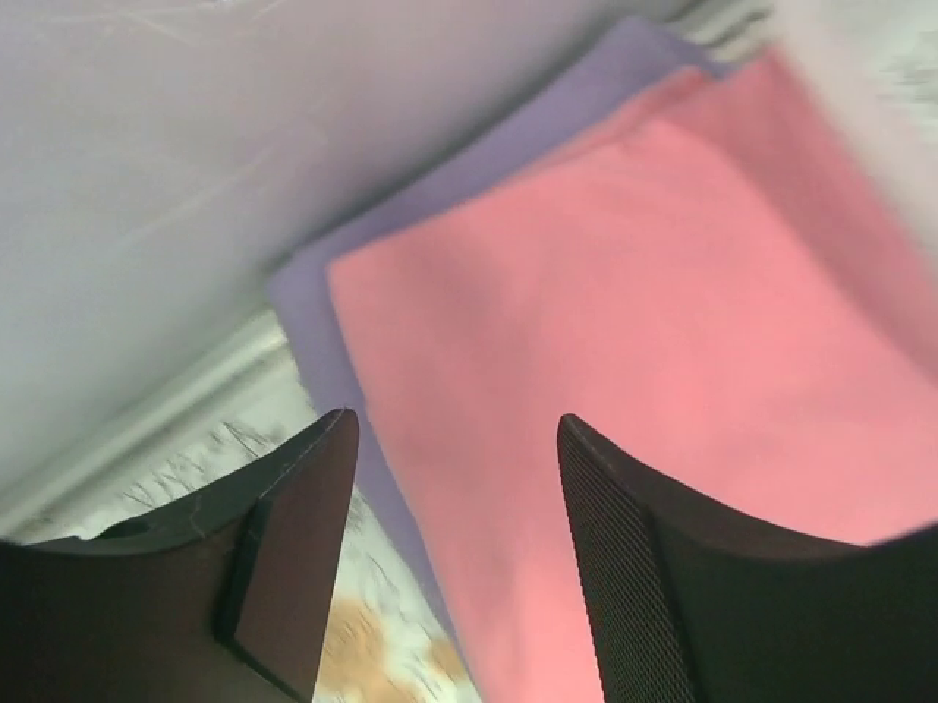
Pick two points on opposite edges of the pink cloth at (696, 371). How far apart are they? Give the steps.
True size ≈ 19.0 cm
Edges: (412, 507), (919, 266)
Apparent size = √((919 − 412)² + (507 − 266)²) = 561 px
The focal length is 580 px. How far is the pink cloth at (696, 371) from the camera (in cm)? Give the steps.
Depth = focal length × true size / apparent size = 580 × 19.0 / 561 = 19.6 cm
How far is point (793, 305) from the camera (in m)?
0.203
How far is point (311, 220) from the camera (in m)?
0.257
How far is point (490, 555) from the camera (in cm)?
20.8
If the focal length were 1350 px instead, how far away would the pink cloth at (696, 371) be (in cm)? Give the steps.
Depth = focal length × true size / apparent size = 1350 × 19.0 / 561 = 45.7 cm
